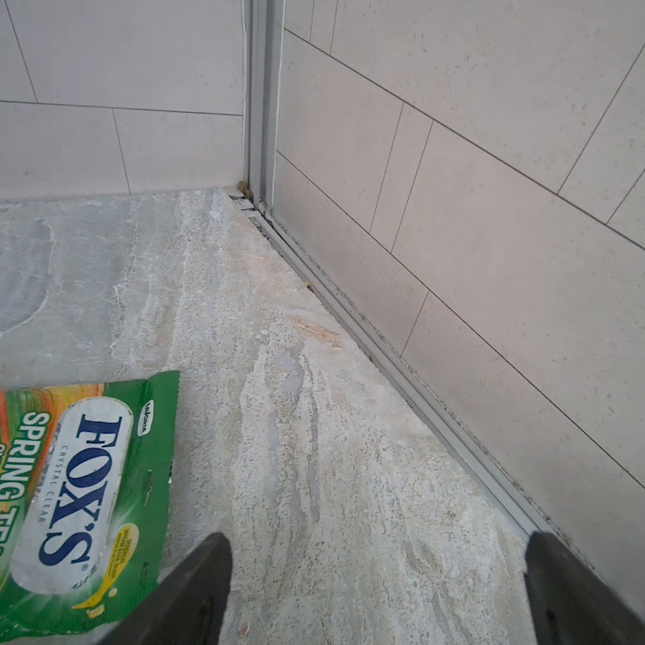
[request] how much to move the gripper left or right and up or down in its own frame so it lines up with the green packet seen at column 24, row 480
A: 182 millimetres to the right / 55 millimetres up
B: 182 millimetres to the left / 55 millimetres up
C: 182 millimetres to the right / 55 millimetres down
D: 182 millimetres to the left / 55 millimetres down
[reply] D
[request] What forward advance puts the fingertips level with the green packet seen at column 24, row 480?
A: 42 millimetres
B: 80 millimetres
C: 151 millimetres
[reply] B
